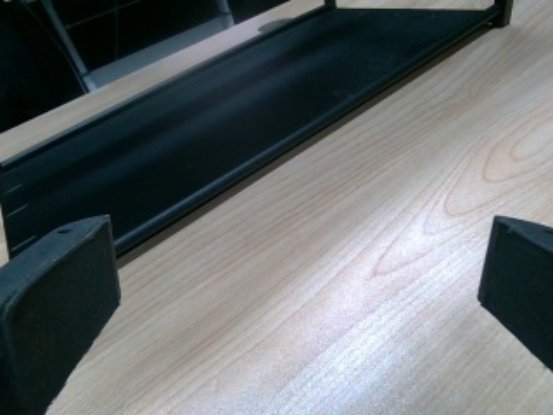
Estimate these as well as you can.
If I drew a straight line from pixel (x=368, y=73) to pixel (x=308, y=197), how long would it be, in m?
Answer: 0.116
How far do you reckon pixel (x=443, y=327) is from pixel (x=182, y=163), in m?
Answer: 0.155
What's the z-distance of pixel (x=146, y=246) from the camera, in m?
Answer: 0.179
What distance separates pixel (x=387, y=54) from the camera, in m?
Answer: 0.265
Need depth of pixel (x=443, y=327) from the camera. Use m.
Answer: 0.119
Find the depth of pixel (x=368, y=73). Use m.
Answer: 0.248
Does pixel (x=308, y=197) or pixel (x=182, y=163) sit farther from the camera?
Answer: pixel (x=182, y=163)
